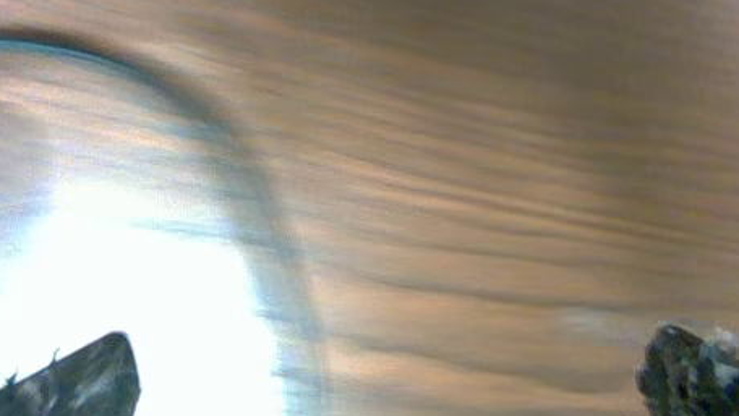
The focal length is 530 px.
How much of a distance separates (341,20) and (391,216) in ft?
0.229

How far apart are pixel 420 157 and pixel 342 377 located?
0.286 feet

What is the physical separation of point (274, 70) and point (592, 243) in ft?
0.460

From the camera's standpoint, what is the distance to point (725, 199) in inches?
8.66

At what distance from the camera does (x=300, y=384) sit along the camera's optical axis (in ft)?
0.641

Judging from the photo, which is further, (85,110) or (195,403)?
(195,403)

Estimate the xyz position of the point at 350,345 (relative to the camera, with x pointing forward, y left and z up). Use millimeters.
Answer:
(197, 7, -51)

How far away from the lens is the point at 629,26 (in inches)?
7.70

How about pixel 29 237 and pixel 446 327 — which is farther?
pixel 446 327

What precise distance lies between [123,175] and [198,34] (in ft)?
0.167

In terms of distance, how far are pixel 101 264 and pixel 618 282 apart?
19.6cm

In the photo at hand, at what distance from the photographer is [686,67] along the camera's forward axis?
20.4cm

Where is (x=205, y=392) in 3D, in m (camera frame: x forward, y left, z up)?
(0.189, 0.058, -0.065)

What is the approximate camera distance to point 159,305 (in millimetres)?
180

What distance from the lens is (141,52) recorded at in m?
0.164

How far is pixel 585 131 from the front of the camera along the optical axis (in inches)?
7.89

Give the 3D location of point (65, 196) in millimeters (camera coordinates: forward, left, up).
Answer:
(167, 96, 4)

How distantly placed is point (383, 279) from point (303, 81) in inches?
2.99

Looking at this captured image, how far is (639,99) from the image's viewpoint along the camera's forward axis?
7.97 inches

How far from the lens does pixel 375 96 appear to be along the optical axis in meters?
0.181

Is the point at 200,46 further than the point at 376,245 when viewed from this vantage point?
No
